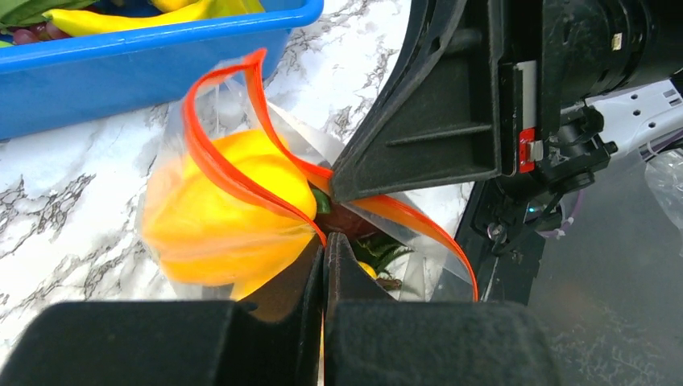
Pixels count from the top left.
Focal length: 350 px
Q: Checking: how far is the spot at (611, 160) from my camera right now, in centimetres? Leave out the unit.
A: 38.2
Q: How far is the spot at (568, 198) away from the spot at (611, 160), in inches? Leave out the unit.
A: 7.0
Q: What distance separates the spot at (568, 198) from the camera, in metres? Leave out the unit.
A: 0.546
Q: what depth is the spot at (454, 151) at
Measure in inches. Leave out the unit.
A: 6.6
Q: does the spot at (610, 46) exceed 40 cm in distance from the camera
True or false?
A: False.
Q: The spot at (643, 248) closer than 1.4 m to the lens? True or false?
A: True.
